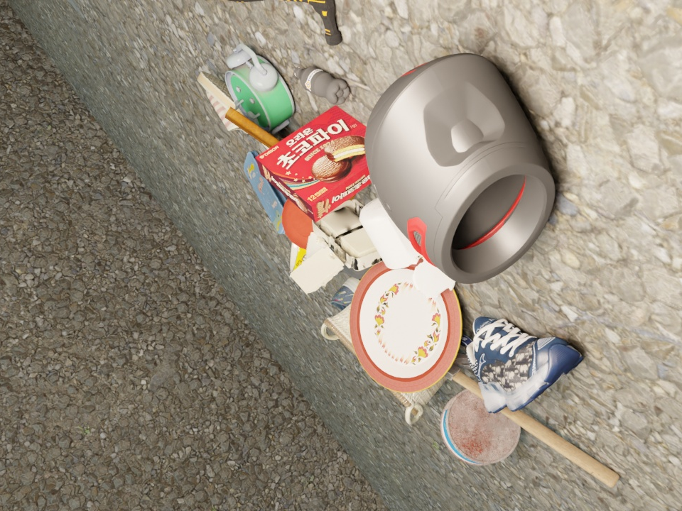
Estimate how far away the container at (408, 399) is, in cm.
123.1
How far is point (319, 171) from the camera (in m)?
0.927
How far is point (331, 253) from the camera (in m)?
1.052
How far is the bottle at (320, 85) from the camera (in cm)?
94.5
